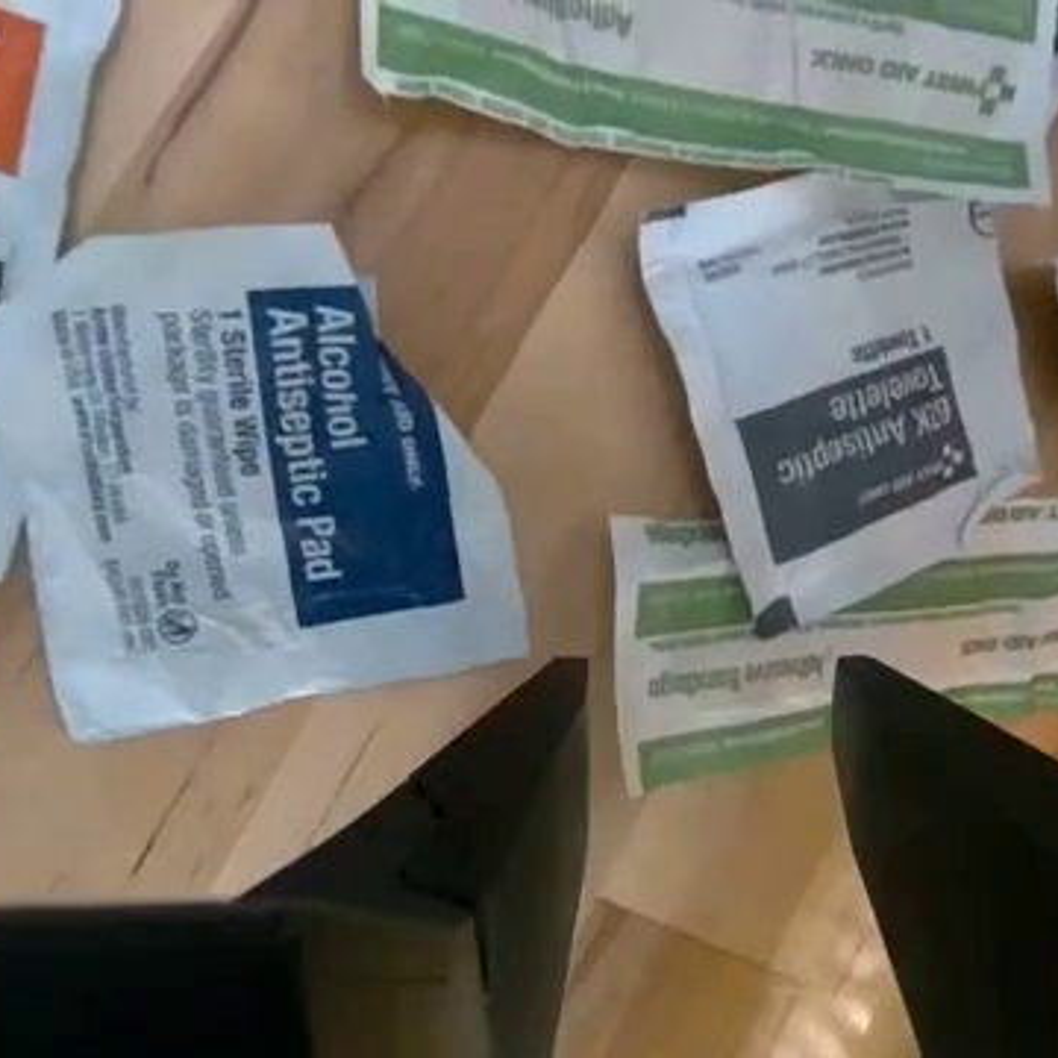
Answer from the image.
Query: How much distance separates the camera from the blue-printed packet at (x=274, y=562)?
Result: 100 millimetres
Query: Find the true width of the blue-printed packet at (x=274, y=562).
Result: 42 millimetres
